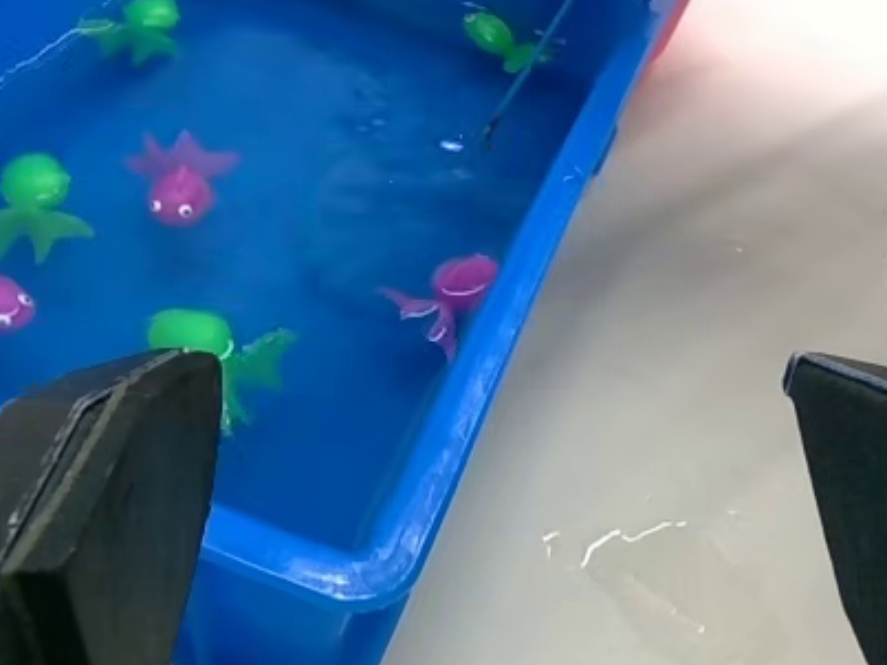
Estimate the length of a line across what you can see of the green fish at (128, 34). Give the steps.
Physical size: about 3.0 cm
Edge pixels: (100, 44), (180, 17)
Size in pixels = sqrt((180 - 100)^2 + (44 - 17)^2) = 84 px
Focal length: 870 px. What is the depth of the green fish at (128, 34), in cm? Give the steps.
Depth = focal length * physical size / size in pixels = 870 * 3.0 / 84 = 31.1 cm
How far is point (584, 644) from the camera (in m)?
0.220
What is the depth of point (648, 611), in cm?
23.0
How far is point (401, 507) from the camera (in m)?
0.158
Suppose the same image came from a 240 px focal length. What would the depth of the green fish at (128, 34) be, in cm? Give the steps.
Depth = focal length * physical size / size in pixels = 240 * 3.0 / 84 = 8.6 cm
